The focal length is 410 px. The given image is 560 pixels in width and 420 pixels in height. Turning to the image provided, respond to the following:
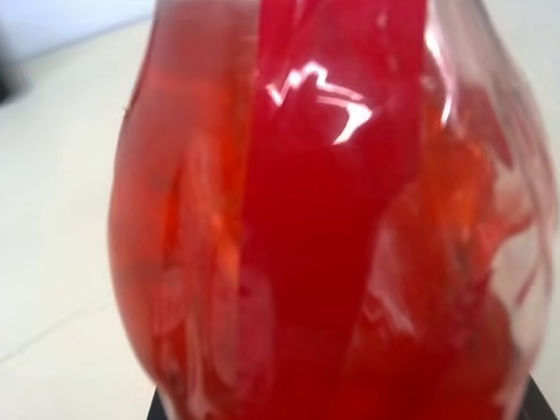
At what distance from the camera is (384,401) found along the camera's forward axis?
70 mm

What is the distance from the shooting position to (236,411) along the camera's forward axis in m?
0.076

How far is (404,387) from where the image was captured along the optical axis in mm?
73

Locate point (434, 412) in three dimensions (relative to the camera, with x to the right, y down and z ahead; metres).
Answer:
(0.026, 0.034, 0.068)

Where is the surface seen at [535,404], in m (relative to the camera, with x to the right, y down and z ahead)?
(0.042, 0.032, 0.067)

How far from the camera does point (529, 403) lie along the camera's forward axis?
2.65 inches

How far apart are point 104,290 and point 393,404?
162 mm

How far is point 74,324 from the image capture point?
18.3cm

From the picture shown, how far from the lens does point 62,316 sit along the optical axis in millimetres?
187

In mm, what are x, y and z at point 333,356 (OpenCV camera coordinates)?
(11, 29, 82)

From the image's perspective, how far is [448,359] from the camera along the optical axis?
0.085 metres

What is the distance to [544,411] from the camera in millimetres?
67

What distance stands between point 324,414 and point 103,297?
0.500 ft

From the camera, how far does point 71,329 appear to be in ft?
0.594
